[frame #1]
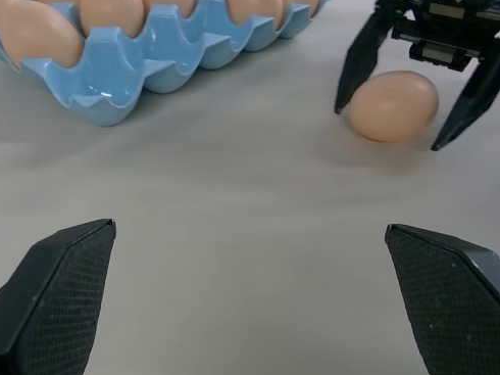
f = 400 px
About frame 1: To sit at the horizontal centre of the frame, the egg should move left.
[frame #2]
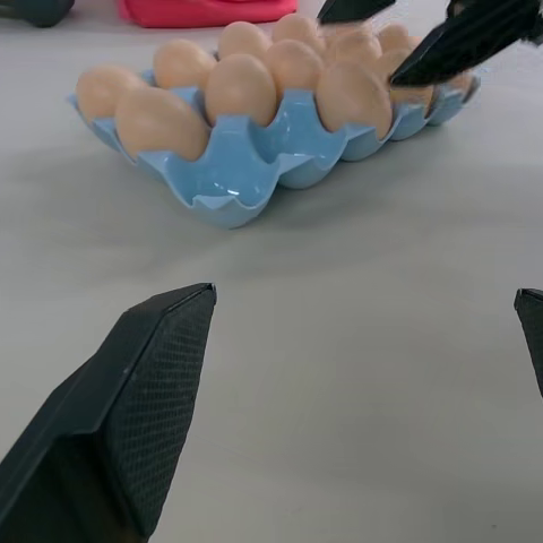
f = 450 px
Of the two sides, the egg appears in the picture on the left.
